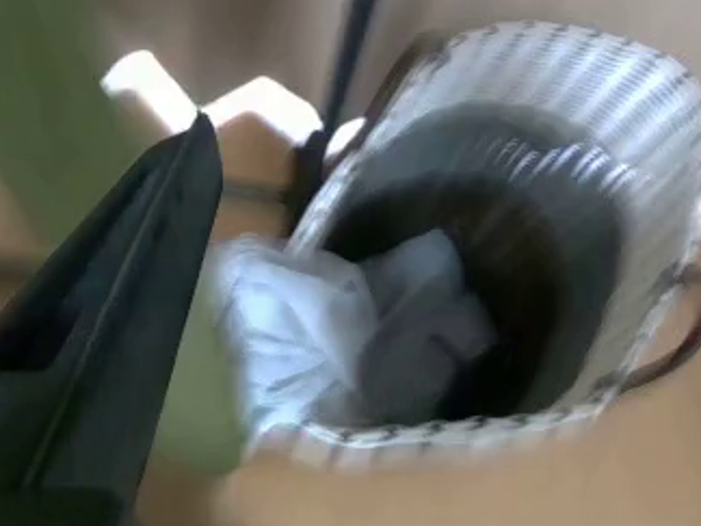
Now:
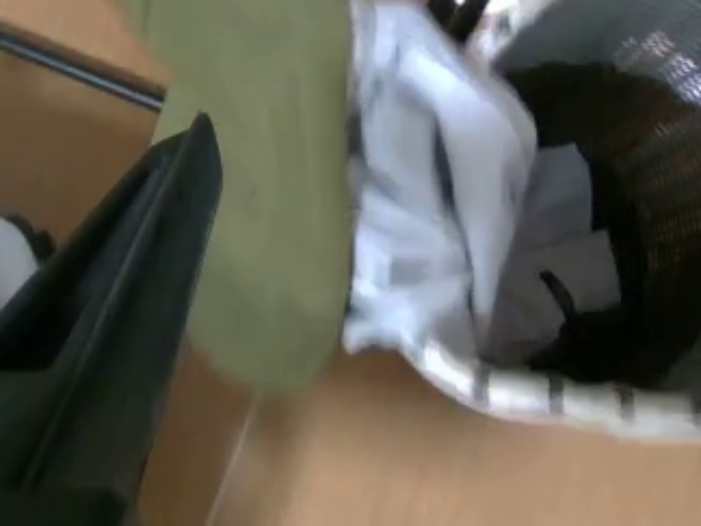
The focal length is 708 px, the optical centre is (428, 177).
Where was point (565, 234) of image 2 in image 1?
[444, 301]
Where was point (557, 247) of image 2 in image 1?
[439, 313]
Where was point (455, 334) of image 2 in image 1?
[333, 412]
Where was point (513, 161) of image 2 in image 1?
[337, 300]
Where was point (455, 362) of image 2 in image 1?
[324, 433]
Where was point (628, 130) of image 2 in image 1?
[469, 213]
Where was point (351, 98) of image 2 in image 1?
[223, 297]
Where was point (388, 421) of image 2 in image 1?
[333, 487]
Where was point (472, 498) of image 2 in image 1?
out of view
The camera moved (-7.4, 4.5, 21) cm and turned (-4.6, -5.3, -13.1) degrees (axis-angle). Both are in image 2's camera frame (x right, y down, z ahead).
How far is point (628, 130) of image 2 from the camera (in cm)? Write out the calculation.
Match in image 1: (469, 213)
Lens distortion: small
Corrected for the turn = (469, 213) rotated by (4.6, 5.3, 13.1) degrees = (532, 173)
Disparity in x = 532 − 628 = -96 px
Pixels from centre = 532 − 428 = 104 px
Depth = (focal length × move right − pixels from centre × move ahead) ÷ disparity = (708 × (-7.4) − 104 × 21) ÷ (-96) = (-5239.2 − 2184) ÷ (-96) = -7423.2 ÷ (-96) = 77.3 cm
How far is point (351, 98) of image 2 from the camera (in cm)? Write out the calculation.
Match in image 1: (223, 297)
Lens distortion: small
Corrected for the turn = (223, 297) rotated by (4.6, 5.3, 13.1) degrees = (278, 197)
Disparity in y = 197 − 98 = 99 px
Pixels from centre = 197 − 177 = 20 px
Depth = (focal length × move down − pixels from centre × move ahead) ÷ disparity = (708 × 4.5 − 20 × 21) ÷ 99 = (3186 − 420) ÷ 99 = 2766 ÷ 99 = 27.9 cm
